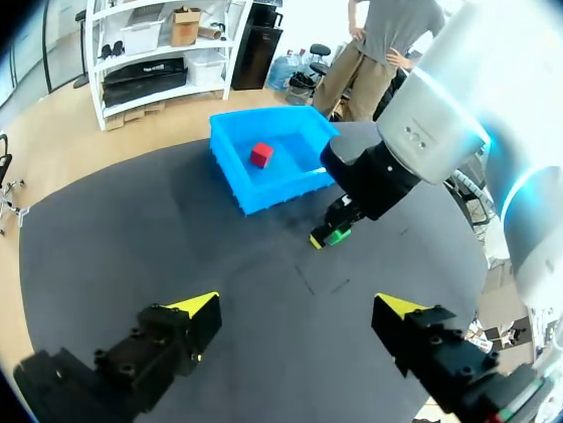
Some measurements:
Out of the red cube at <260, 155> and the spot at <274, 318>, which is closer in? Answer: spot at <274, 318>
How far from the camera would you say the spot at <337, 322> is? I need it in cm. Answer: 26.7
Say the depth of the spot at <157, 145>. I need it in cm. Answer: 118.6
What distance separates the spot at <147, 117> from the camera? I need it in cm. Answer: 128.0
Say the depth of the spot at <195, 318>. I need it in cm. Answer: 7.7
Give me the depth of the spot at <296, 45>. I need it in cm. Answer: 167.8
Q: distance between the red cube at <260, 155> and the spot at <337, 322>? I need it in cm. Answer: 28.9
